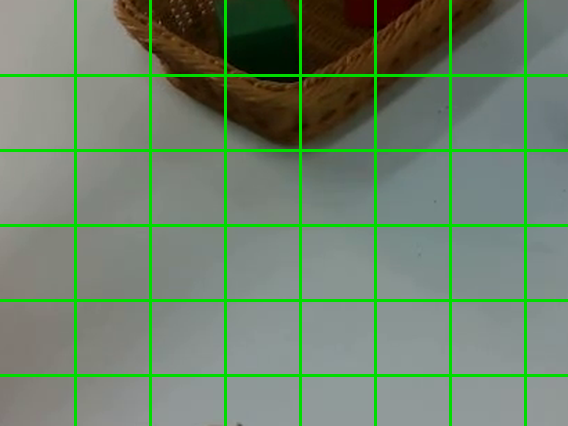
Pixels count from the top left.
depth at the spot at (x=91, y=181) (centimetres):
57.7
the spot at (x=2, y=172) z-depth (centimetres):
59.1
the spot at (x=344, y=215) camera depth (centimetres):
53.7
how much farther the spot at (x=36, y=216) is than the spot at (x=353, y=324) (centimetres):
8.1
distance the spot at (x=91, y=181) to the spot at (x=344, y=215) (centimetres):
17.6
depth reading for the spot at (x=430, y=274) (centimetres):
49.9
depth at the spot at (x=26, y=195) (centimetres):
57.3
